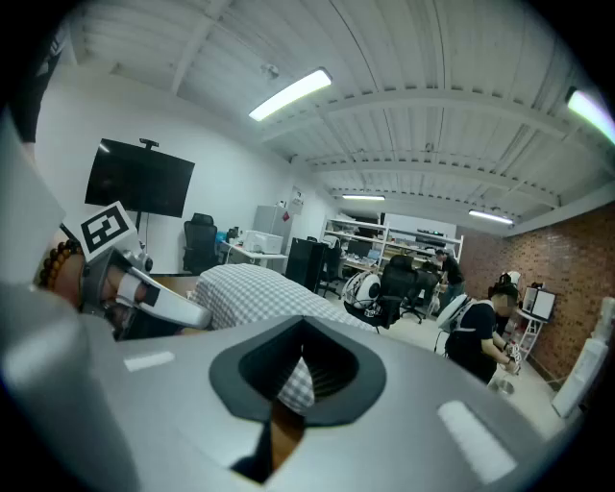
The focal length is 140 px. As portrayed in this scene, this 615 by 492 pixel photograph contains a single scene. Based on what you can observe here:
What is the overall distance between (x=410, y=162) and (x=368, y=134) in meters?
1.034

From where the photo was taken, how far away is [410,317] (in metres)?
2.254

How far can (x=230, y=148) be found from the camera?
6.556ft

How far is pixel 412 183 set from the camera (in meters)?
2.897

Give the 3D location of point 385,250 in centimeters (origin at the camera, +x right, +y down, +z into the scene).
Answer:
(203.7, 22.4, 352.1)

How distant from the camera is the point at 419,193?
3200mm

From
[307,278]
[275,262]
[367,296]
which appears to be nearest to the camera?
[367,296]

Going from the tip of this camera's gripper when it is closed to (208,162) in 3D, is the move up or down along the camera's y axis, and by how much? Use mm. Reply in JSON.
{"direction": "up", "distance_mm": 1224}

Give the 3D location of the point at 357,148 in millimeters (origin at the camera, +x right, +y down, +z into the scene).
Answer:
(977, -1788, 2454)

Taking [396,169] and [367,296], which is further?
[396,169]

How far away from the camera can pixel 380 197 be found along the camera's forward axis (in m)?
3.270

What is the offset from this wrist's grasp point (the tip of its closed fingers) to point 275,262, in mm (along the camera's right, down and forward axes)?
(-573, 335, 2532)

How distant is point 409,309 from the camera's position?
7.763 feet

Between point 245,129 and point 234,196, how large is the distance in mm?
1279

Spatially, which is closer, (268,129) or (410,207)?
(268,129)

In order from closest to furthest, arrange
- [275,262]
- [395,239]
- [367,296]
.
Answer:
[367,296], [275,262], [395,239]

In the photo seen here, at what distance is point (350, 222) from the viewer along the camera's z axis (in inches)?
168.12

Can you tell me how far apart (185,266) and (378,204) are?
473.9 cm

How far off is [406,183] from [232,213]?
150.70 inches

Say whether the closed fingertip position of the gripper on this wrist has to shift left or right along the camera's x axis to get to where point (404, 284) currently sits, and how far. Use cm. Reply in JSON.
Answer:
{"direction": "right", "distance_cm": 105.9}

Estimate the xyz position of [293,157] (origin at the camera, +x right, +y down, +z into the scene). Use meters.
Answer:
(-0.303, -1.918, 3.052)

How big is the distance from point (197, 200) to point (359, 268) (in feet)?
10.171

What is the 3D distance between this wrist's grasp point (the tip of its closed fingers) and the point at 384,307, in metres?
1.581

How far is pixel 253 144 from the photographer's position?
230.9cm

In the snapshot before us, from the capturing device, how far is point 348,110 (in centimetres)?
150.7

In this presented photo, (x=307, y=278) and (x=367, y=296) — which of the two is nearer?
(x=367, y=296)

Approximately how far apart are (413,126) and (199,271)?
3.531m
